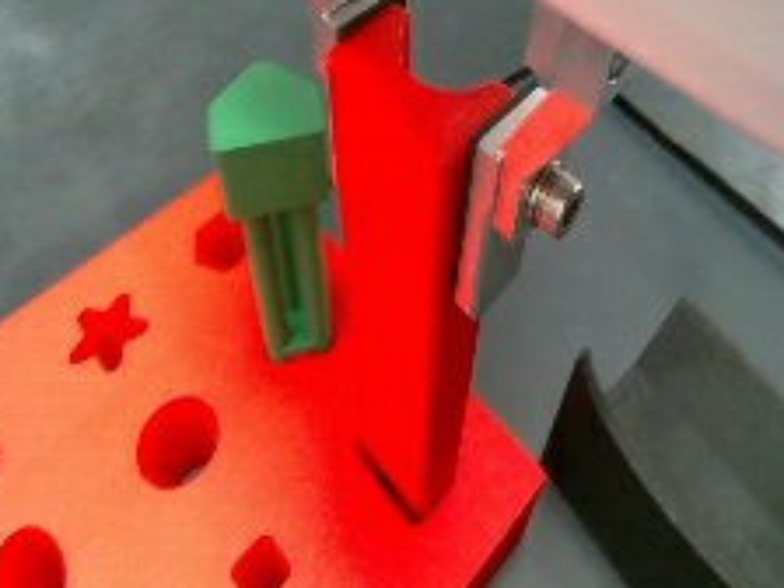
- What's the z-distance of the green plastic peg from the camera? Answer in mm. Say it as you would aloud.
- One hundred ninety millimetres
